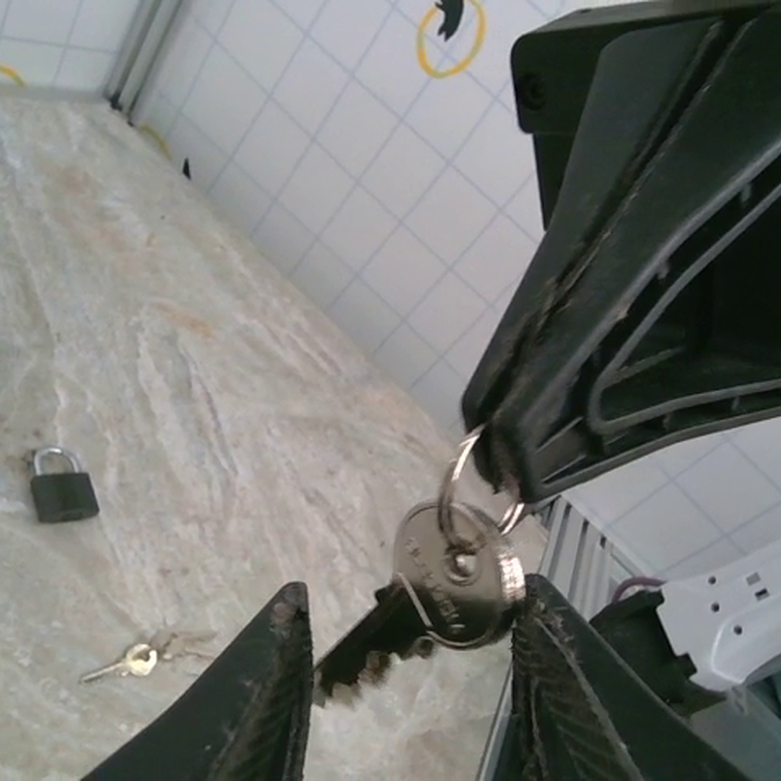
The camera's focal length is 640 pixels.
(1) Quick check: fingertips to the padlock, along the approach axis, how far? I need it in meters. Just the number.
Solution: 0.232
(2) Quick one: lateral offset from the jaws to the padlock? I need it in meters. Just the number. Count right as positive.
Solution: -0.202
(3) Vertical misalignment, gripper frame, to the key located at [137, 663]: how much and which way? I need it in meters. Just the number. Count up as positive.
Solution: -0.218
